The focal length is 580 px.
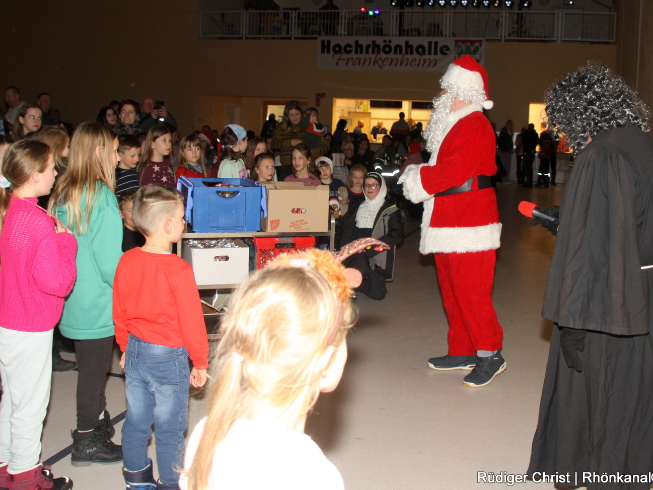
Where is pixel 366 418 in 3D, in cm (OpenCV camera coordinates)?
(23, 98, 332)

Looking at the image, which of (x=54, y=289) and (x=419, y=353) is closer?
(x=54, y=289)

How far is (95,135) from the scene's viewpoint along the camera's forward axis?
2.71 metres

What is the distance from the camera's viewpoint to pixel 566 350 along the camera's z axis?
2305 mm

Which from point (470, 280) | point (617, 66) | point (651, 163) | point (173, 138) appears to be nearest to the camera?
point (651, 163)

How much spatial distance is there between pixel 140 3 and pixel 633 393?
17.6 meters

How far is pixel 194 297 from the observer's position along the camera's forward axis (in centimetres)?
226

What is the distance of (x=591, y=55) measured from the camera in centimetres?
1571

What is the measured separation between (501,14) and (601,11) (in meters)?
3.52

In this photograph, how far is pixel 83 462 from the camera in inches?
107

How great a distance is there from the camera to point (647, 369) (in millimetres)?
2289

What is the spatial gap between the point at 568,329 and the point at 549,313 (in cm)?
9

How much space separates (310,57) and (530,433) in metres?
14.8

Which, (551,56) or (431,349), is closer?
(431,349)

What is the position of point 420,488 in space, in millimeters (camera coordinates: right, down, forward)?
(428, 1107, 2669)

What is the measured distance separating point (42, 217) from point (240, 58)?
15.3 metres

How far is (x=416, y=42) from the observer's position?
15.9 meters

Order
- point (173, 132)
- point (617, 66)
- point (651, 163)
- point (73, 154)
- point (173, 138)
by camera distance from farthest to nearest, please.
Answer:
point (617, 66) → point (173, 138) → point (173, 132) → point (73, 154) → point (651, 163)

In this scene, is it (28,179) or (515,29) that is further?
(515,29)

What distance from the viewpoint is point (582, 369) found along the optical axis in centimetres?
233

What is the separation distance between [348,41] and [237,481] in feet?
53.4

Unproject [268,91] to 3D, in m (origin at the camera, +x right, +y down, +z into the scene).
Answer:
(-1.70, -4.44, 16.77)

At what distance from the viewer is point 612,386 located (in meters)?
2.30
